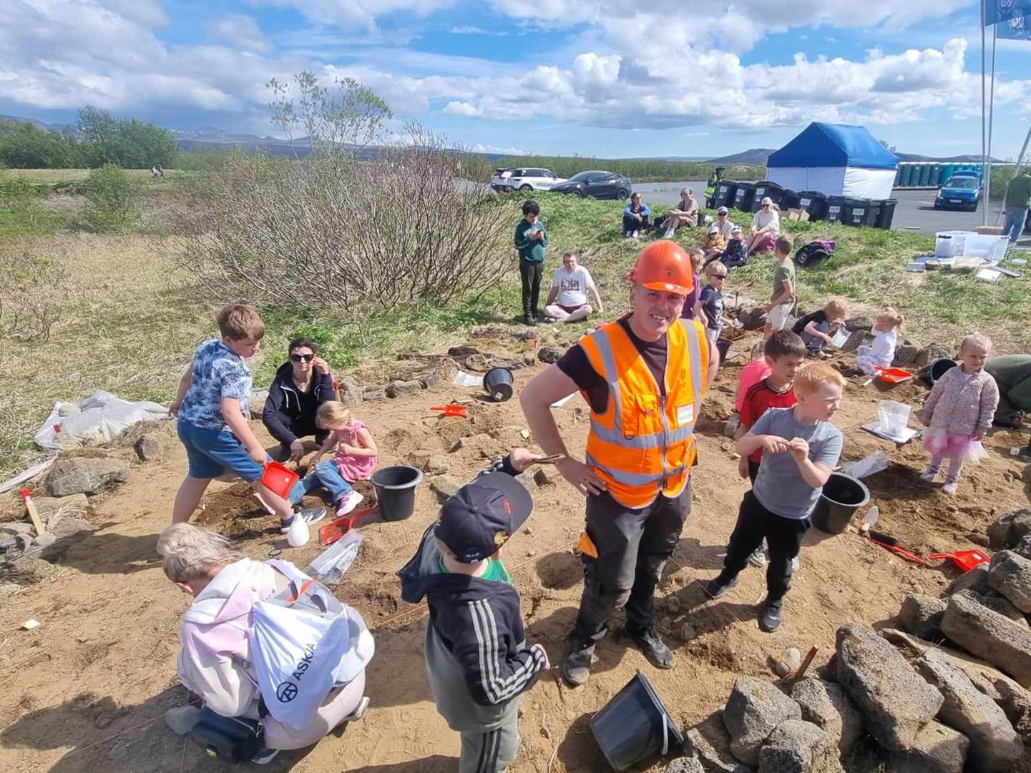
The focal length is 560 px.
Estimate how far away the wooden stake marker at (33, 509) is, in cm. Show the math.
Edge pixels: (23, 486), (42, 536)
True size across the view ≈ 36.4 cm
Size in pixels = √((42 − 23)² + (536 − 486)²) = 53 px
Distance from the camera = focal length × true size / size in pixels = 560 × 36.4 / 53 = 384.6 cm
